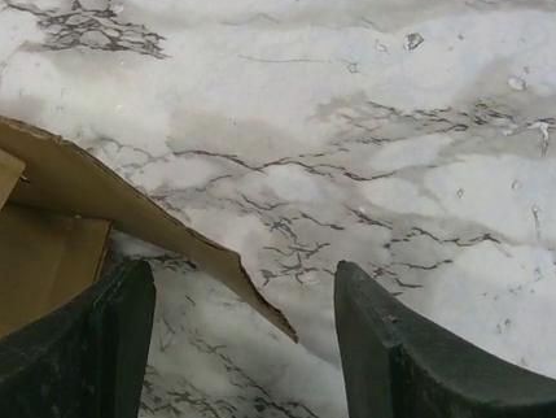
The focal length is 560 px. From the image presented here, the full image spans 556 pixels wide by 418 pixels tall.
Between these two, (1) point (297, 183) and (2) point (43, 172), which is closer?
(2) point (43, 172)

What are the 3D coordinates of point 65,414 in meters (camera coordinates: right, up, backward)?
(-0.031, -0.030, -0.082)

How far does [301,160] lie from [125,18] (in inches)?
4.28

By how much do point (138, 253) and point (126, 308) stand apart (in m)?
0.10

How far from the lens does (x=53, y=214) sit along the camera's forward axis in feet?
0.72

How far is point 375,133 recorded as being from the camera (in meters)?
0.21

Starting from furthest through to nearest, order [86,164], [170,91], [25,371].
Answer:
[170,91] → [86,164] → [25,371]

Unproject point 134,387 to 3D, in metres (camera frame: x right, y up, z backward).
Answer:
(-0.032, -0.039, -0.123)

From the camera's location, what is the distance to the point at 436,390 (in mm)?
67

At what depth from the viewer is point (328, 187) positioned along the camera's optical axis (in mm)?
207

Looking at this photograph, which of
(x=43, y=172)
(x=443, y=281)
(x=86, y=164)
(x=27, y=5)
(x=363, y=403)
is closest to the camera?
(x=363, y=403)

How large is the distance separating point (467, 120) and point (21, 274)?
0.589 feet

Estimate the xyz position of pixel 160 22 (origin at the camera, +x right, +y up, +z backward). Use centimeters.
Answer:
(-5.2, 8.2, -24.4)

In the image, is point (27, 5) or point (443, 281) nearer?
point (443, 281)

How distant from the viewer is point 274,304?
7.73 inches

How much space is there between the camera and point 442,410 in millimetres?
59

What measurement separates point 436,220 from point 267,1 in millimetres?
116

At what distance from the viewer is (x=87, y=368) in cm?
9.2

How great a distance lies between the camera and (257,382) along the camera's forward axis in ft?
0.62

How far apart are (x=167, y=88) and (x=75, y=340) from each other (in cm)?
15.9

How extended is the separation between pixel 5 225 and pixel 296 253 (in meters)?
0.12

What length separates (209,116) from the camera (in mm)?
225

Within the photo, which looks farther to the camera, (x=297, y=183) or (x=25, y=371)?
(x=297, y=183)
